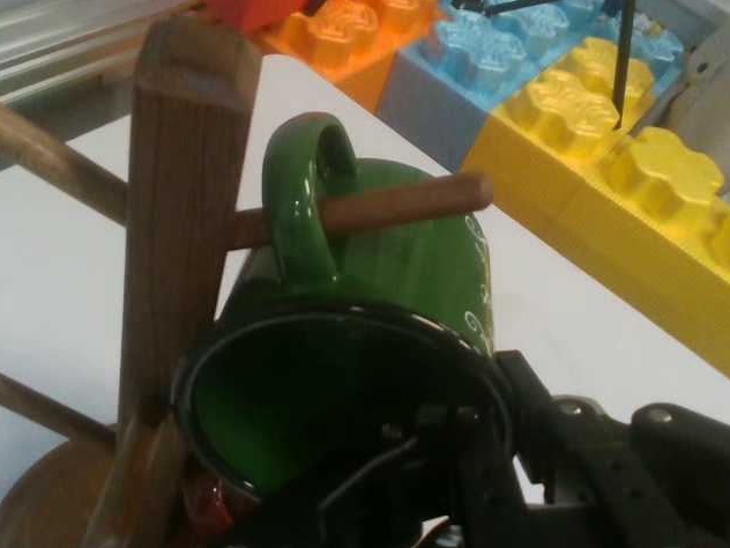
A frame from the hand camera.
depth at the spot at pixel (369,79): 96.6 centimeters
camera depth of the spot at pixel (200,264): 17.5 centimeters
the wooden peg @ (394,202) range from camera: 16.6 centimeters
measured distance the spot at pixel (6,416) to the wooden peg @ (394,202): 32.8 centimeters
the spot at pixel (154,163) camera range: 15.3 centimeters
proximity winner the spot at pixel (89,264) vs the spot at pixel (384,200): the spot at pixel (384,200)
